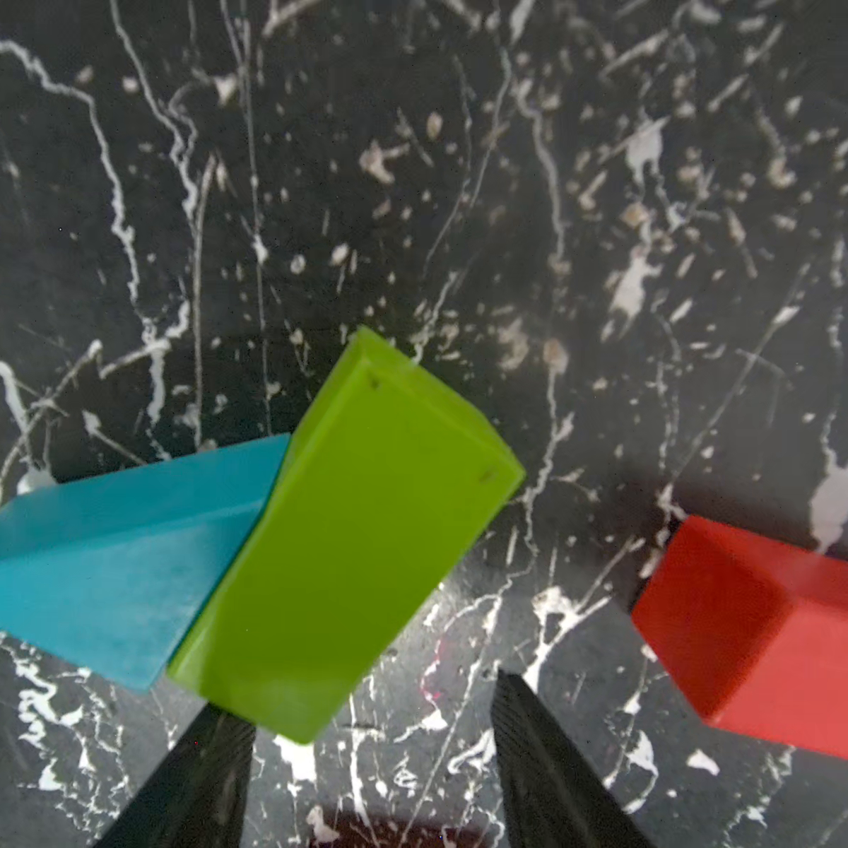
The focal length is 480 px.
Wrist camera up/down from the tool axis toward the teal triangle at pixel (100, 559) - up
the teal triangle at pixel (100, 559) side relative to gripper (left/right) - left
